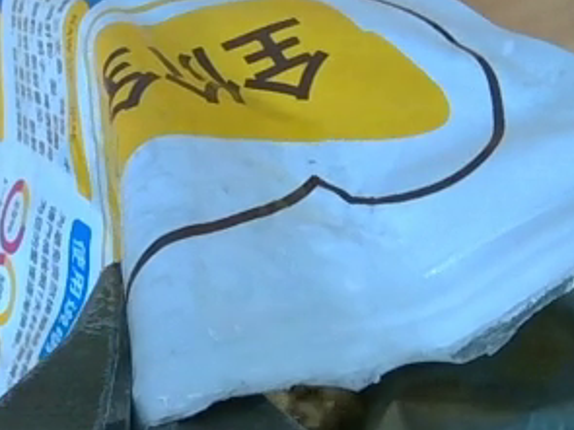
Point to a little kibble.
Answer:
(329, 394)

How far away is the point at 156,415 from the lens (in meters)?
0.084

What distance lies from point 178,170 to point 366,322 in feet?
0.116

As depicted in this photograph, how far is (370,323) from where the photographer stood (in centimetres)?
11.3

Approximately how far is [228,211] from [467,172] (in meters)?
0.037

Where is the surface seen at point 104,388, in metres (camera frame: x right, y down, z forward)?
(-0.020, 0.019, 0.089)

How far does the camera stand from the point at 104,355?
99 mm

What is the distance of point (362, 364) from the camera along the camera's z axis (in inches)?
4.19

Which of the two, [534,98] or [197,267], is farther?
[534,98]

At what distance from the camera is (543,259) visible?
119mm

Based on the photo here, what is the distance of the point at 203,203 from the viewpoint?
0.120m

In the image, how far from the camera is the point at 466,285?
11.8 centimetres

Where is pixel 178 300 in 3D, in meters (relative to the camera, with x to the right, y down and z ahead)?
(-0.014, 0.010, 0.103)

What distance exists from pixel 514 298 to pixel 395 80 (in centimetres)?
4.7

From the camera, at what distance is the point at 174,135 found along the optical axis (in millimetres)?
132
